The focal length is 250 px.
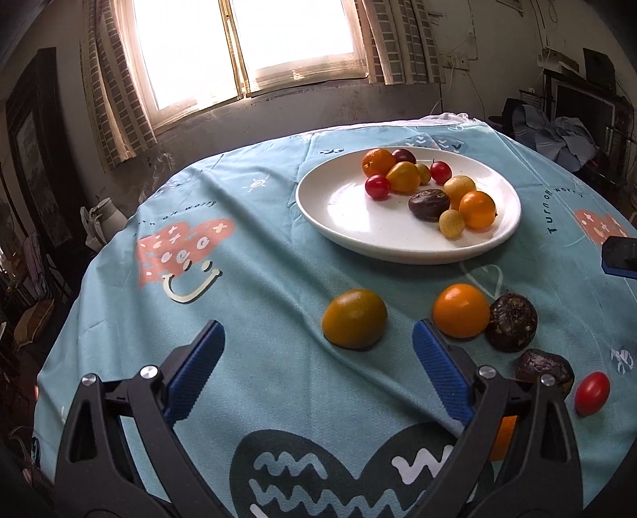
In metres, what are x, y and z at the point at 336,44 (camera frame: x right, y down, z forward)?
(0.077, -0.906, 0.780)

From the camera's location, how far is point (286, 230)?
0.267 metres

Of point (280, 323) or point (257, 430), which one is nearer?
point (257, 430)

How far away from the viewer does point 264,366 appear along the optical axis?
15.2 centimetres

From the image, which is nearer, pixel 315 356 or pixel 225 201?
pixel 315 356

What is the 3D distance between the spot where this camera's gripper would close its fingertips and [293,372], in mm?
49

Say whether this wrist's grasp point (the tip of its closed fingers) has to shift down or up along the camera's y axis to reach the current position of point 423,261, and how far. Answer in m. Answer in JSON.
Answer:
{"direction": "up", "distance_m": 0.028}

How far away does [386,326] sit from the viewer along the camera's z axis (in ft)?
0.514

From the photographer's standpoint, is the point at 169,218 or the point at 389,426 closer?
the point at 389,426

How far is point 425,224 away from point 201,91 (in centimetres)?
109.6

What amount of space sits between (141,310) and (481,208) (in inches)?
13.74

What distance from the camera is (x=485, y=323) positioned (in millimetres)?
124

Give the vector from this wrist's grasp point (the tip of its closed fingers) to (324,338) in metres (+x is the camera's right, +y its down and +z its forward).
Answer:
(0.004, 0.022, 0.026)

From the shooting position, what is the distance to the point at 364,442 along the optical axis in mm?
104

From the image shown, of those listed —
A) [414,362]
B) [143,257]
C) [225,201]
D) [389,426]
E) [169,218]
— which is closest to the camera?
[389,426]

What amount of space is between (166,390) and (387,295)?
0.512 feet

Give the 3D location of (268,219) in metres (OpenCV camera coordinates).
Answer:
(-0.055, -0.037, 0.264)

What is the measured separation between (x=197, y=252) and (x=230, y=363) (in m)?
0.150

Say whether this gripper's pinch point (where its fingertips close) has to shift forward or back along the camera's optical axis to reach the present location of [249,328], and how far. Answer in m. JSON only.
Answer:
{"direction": "forward", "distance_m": 0.047}

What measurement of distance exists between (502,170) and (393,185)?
0.196m

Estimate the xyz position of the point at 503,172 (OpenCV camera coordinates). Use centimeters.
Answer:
(27.7, -12.0, 27.4)

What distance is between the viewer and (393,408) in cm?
11.6

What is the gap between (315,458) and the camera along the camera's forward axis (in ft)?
0.328

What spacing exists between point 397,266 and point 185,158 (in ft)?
3.791

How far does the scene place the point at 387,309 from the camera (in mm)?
167

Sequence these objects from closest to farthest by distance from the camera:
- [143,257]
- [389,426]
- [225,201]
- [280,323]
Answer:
[389,426]
[280,323]
[143,257]
[225,201]

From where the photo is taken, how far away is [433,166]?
0.282 m
